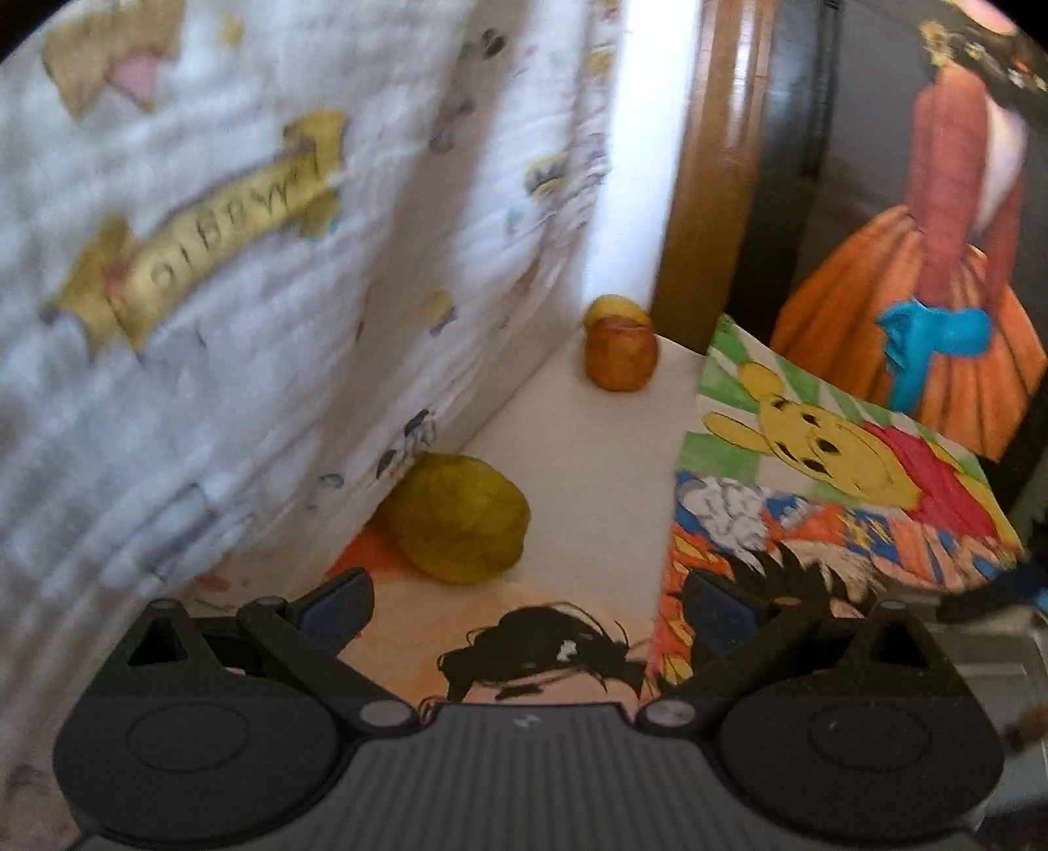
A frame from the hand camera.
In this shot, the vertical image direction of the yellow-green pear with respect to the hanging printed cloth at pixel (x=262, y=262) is down.
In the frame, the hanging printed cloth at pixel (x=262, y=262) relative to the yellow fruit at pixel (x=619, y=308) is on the left.
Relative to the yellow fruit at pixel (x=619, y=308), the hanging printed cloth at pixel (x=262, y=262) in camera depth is closer.
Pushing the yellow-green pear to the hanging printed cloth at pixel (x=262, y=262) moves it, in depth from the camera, closer
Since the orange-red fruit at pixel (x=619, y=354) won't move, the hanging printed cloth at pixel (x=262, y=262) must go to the right in the image to meet it.
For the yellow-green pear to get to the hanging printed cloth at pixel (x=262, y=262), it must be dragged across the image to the left.
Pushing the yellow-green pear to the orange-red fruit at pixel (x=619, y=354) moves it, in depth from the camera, farther
